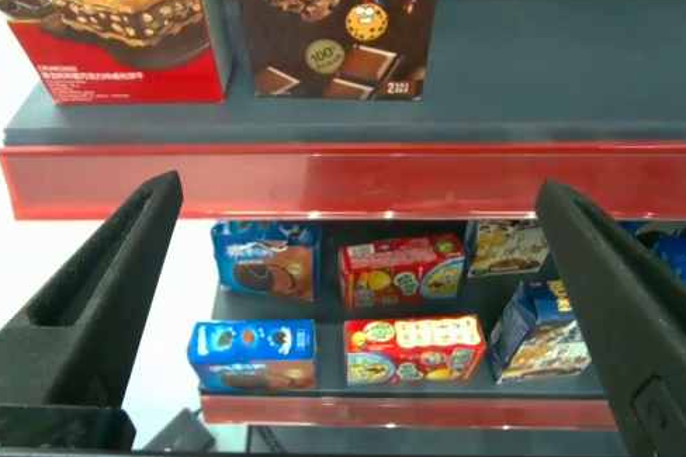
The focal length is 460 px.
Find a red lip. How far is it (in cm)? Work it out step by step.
Position in the image: (380, 182)
Opposite edges: (384, 145), (384, 217)
Size in pixels = 217 - 145 = 72 px
Real size: about 3.9 cm
Depth = focal length * real size / size in pixels = 460 * 3.9 / 72 = 24.9 cm
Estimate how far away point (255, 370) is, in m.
0.508
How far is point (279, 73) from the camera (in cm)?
23.2
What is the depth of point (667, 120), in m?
0.227
